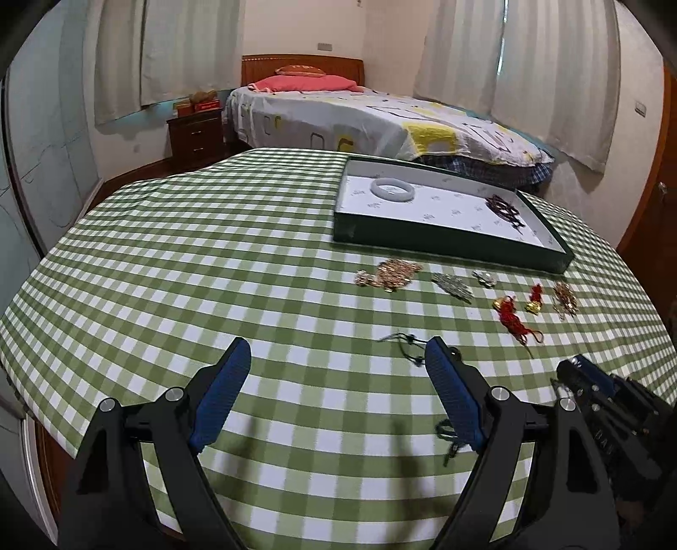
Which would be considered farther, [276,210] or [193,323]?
[276,210]

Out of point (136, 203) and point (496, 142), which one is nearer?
point (136, 203)

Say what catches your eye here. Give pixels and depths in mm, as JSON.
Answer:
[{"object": "round table", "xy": [169, 262], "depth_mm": 236}, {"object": "nightstand", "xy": [195, 133], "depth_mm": 1631}, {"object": "bed", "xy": [381, 123], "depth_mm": 619}]

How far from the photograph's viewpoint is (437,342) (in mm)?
104

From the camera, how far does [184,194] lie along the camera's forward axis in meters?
0.36

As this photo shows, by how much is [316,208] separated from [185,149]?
201.9 cm

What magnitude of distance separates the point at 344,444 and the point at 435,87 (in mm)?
2400

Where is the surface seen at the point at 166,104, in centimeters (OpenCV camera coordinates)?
(-149.1, -146.4, 153.2)

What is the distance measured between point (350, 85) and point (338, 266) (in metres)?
2.33

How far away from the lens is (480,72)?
1.27m

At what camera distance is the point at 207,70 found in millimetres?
1507

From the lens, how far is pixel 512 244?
24.9cm

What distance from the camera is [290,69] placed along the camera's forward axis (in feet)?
5.70

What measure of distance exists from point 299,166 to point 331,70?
8.273ft

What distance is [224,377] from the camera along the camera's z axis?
8.4cm

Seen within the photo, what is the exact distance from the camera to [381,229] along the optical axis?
0.860ft

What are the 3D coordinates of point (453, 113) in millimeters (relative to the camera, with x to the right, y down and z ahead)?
(759, -1055, 1368)

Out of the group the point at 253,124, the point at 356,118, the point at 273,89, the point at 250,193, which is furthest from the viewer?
the point at 273,89
